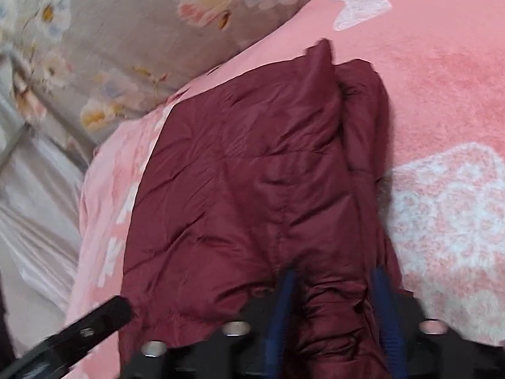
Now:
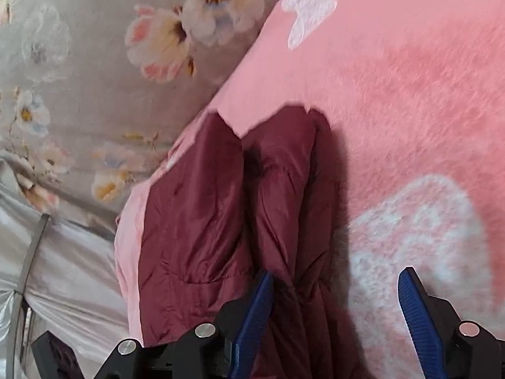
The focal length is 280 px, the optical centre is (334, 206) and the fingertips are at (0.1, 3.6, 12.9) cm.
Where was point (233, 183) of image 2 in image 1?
[333, 94]
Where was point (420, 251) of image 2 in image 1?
[463, 194]
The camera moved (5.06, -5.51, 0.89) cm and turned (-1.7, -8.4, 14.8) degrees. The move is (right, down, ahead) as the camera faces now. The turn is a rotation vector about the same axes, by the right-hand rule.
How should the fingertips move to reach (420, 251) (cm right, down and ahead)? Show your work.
Same point in image 1: (463, 194)
Lens distortion: large, but it has little effect on this depth
Corrected for the turn = (463, 194) rotated by (1.7, 8.4, -14.8) degrees = (508, 143)
Disparity in y = 143 - 251 = -108 px
Pixels from centre = 143 - 206 = -63 px
Depth = (focal length × move down - pixels from centre × move ahead) / disparity = (280 × (-5.51) - (-63) × 0.89) / (-108) = (-1542.8 - (-56.07)) / (-108) = -1486.73 / (-108) = 13.8 cm
Right of the camera ≈ 4.4 cm
Down from the camera ≈ 2.3 cm
Offset = (right, down, depth) - fingertips = (4.4, 2.3, 13.8) - (0.1, 3.6, 12.9) = (4.3, -1.3, 0.9) cm
If I closed now, would that point be between the fingertips? maybe
